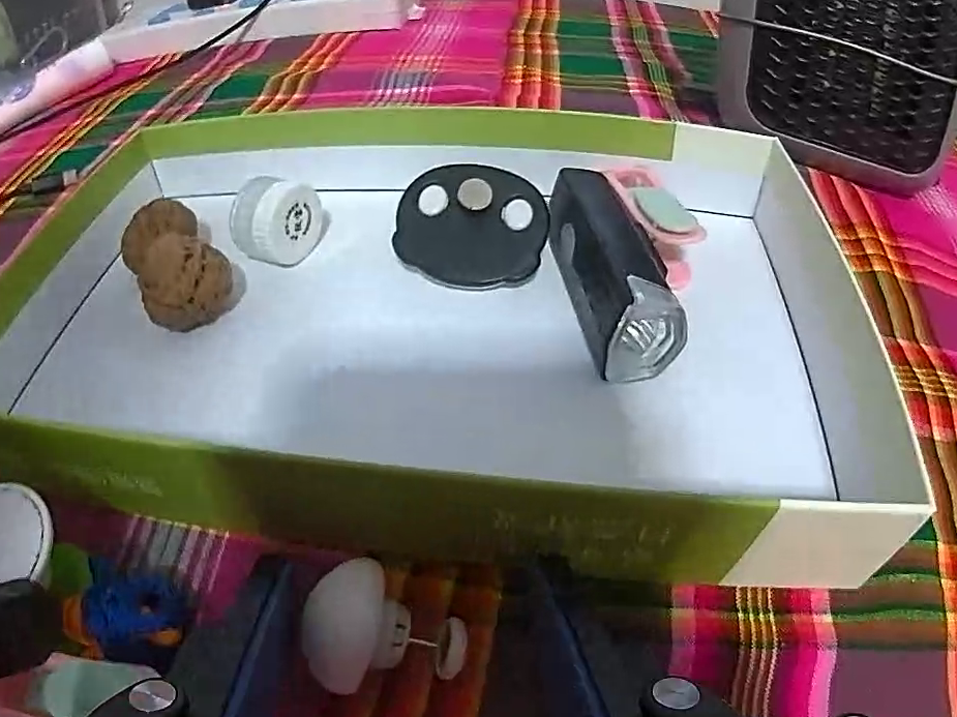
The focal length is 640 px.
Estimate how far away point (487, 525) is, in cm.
11.6
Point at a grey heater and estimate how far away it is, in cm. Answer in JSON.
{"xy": [851, 30], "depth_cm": 16.9}
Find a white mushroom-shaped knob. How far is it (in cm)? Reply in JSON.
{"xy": [347, 635], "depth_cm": 10.5}
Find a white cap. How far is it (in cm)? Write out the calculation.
Location: (279, 218)
Edges: (266, 263), (289, 180)
Span in pixels = sqrt((289 - 266)^2 + (263 - 180)^2) = 86 px
Actual span ≈ 2.7 cm
Distance = focal length * actual span / span in pixels = 640 * 2.7 / 86 = 20.1 cm
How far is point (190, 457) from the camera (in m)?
0.12
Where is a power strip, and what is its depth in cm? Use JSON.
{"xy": [276, 18], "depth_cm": 37.5}
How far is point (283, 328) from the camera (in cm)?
18.5
